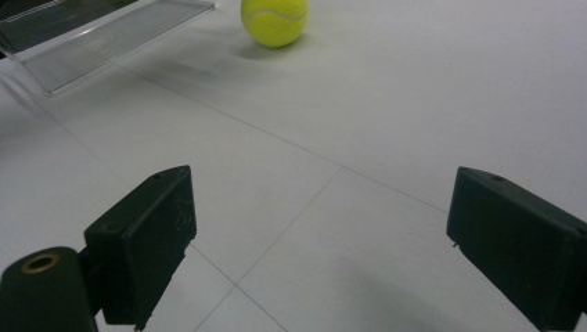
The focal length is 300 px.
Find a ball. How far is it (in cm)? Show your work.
Pixel: (274, 21)
Opposite edges: (244, 24), (305, 24)
Size in pixels = 305 - 244 = 61 px
Actual size ≈ 5.9 cm
Distance from the camera = focal length * actual size / size in pixels = 300 * 5.9 / 61 = 29.0 cm
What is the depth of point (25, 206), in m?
0.213
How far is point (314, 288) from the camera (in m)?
0.142
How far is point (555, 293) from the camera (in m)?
0.063
